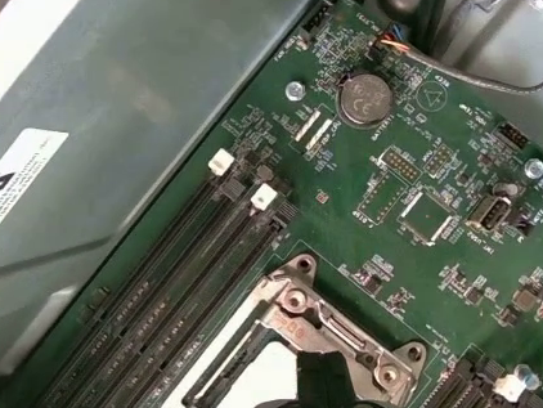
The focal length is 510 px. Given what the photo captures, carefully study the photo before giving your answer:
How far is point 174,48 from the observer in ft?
0.402

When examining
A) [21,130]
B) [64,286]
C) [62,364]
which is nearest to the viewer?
[21,130]

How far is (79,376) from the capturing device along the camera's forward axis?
21.1 cm

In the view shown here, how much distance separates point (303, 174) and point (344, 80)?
1.61 inches

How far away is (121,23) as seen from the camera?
92 mm

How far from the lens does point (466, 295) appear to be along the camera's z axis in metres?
0.202

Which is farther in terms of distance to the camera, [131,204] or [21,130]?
[131,204]

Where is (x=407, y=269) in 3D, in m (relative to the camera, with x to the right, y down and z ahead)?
(0.054, 0.026, 0.203)

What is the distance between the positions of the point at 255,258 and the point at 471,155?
0.314ft

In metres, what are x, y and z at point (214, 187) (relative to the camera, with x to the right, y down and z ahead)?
(-0.022, -0.007, 0.200)

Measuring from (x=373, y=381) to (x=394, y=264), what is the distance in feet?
0.149

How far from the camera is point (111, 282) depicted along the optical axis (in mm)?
210

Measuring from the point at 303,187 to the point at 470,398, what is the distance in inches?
4.11

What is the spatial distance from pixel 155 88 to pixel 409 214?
0.117m

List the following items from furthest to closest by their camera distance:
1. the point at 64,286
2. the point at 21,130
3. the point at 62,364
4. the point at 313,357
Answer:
the point at 62,364, the point at 64,286, the point at 313,357, the point at 21,130

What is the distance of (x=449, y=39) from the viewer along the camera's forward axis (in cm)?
21.4

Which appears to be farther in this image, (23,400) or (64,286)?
(23,400)

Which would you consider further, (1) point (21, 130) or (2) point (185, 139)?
(2) point (185, 139)

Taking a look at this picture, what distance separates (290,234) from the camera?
0.673 ft

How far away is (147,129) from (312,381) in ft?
0.270

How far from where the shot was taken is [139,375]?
0.684ft

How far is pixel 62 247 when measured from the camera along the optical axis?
158 millimetres

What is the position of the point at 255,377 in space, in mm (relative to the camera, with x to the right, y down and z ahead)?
(-6, 66, 199)
